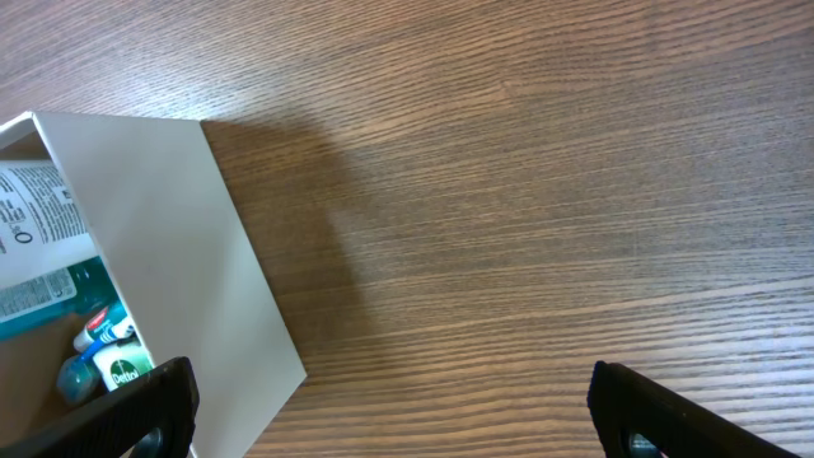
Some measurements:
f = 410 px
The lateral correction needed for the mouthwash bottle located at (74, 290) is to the left.
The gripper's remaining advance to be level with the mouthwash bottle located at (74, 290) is 14.4 cm.
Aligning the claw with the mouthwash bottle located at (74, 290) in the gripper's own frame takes 20.8 cm left and 7.1 cm down.
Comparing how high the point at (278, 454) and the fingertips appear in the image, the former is lower.
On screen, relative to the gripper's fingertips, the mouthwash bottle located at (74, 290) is higher.
